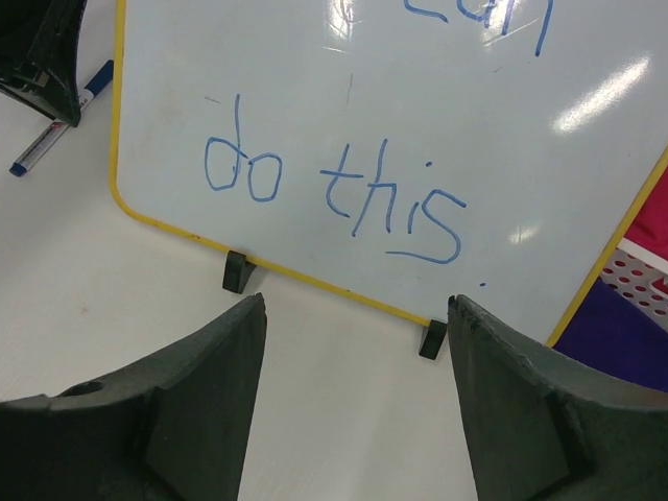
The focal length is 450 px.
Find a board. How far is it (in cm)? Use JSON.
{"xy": [416, 146], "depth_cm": 28.4}
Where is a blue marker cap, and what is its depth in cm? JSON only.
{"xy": [103, 77], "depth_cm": 42.4}
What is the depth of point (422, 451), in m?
0.319
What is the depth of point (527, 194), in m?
0.283
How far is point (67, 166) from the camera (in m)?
0.377
